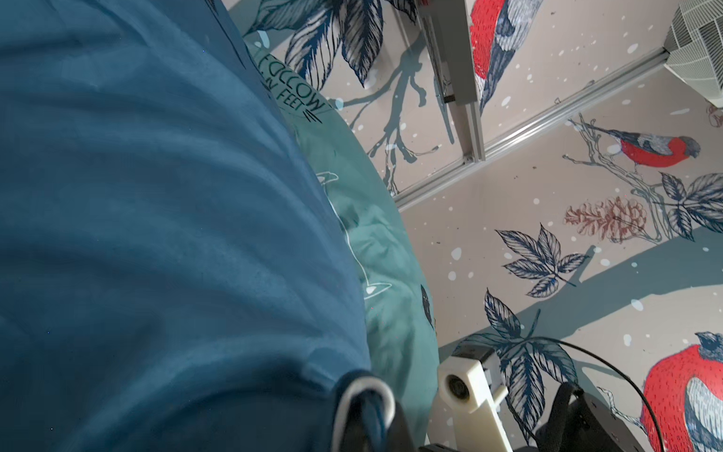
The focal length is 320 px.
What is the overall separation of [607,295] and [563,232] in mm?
170

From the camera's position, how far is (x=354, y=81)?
2.158ft

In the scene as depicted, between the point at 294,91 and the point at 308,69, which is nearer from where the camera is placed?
the point at 294,91

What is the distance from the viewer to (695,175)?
71.2 centimetres

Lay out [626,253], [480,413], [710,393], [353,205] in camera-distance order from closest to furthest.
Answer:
1. [480,413]
2. [353,205]
3. [710,393]
4. [626,253]

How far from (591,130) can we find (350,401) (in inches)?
41.03

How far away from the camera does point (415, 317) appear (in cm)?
42.7

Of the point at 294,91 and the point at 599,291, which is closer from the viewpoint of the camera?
the point at 294,91

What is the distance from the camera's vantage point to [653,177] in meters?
0.749

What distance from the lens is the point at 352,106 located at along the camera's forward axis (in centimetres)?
70.7

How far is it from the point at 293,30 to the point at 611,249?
32.43 inches

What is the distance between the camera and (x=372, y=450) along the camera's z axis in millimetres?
72

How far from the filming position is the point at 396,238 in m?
0.475

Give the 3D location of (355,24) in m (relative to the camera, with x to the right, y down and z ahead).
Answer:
(-0.009, -0.332, 0.569)

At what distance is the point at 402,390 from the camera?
37.4 centimetres

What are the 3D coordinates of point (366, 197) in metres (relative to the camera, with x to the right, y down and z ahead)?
(0.009, -0.037, 0.458)

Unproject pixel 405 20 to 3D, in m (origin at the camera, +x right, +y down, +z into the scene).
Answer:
(0.081, -0.353, 0.590)

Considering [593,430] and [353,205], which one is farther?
[353,205]

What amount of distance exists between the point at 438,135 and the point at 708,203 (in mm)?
629

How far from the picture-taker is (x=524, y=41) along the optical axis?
69.7 cm

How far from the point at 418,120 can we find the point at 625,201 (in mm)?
545

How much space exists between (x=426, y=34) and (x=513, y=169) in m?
0.584

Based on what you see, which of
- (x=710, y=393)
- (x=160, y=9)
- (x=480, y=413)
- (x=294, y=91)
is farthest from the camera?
(x=710, y=393)
